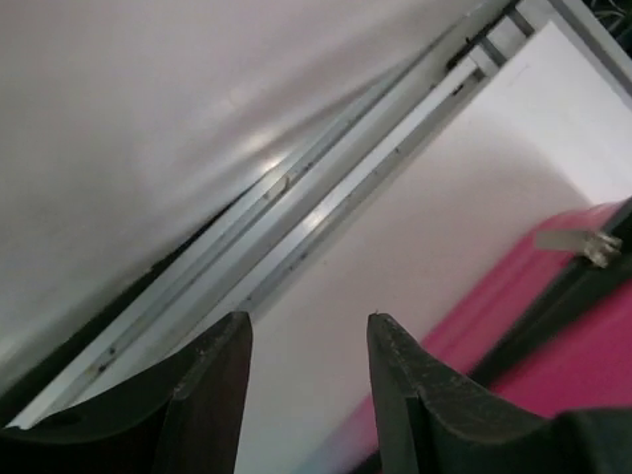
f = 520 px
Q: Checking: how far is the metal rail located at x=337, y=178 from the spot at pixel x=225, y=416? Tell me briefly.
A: Best guess: 223 millimeters.
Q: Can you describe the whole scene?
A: Two black gripper fingers reach in from the bottom edge over a smooth white surface. Pale metal rails run diagonally beside another whitish surface on the left. On the right is a bright pink item with a black band and a small shiny metallic piece, and the picture is somewhat blurry.
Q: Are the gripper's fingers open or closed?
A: Open
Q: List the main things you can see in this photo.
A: Gripper fingers, metal rails, white surfaces, pink and black item
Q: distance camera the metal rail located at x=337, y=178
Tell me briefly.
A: Looks like 319 millimeters.
